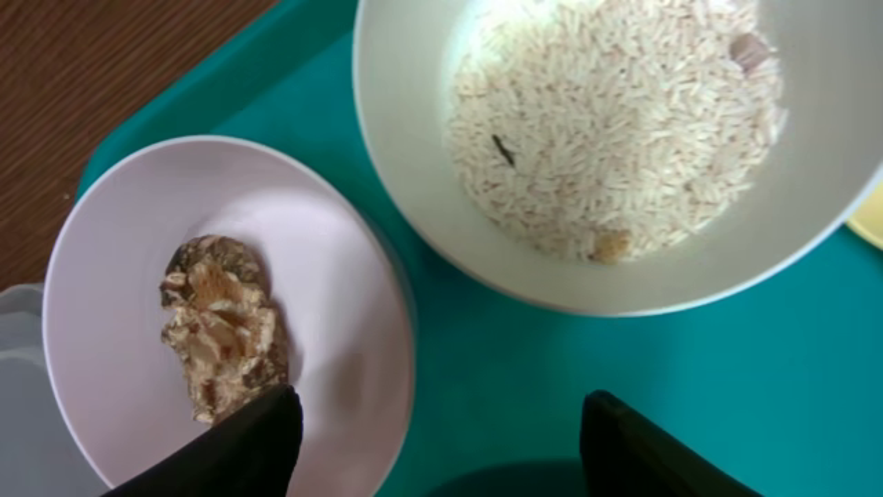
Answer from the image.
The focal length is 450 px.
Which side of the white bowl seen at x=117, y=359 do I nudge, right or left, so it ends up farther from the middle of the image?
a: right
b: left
a: right

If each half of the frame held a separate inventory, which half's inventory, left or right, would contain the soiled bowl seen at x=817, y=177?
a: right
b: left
a: right

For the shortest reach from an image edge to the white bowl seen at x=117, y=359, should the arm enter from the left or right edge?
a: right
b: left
b: left

